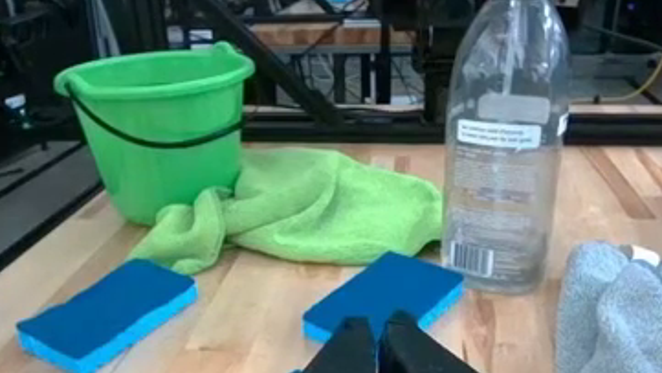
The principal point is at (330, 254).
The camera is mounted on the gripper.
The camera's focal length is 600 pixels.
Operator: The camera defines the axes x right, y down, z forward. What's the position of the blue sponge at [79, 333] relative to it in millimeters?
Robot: -157, 54, 376
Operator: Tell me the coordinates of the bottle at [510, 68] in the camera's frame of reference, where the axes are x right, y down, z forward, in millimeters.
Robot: 109, -106, 356
